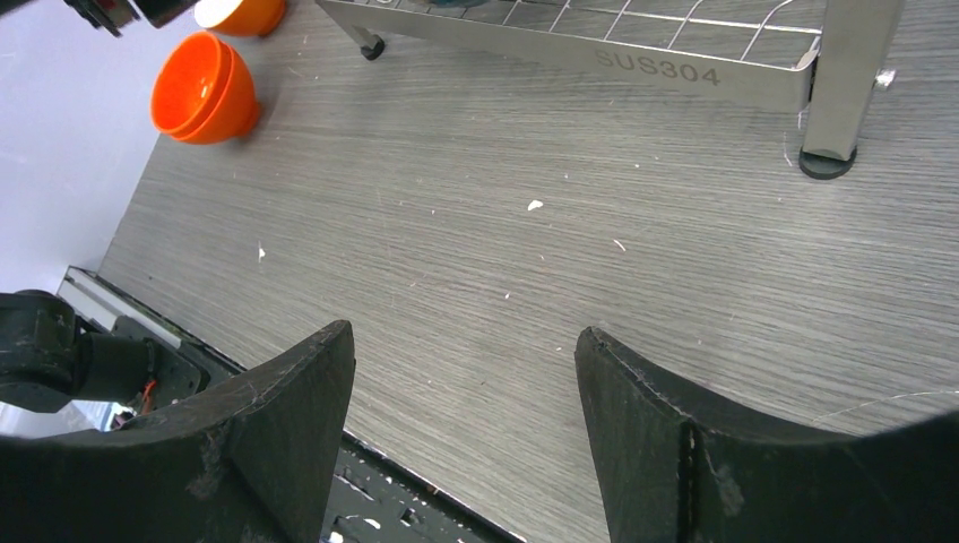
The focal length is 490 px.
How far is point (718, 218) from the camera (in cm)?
26.2
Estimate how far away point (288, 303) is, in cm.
42.3
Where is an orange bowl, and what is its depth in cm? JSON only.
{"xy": [191, 79], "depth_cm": 52.1}
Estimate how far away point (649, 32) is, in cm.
31.4
